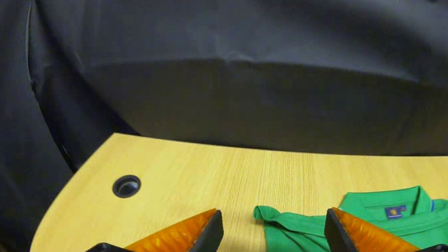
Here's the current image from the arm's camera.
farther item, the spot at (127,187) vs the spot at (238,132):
The spot at (238,132)
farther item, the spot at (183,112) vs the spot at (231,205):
The spot at (183,112)
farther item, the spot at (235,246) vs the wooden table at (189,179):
The wooden table at (189,179)
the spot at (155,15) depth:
10.9 inches
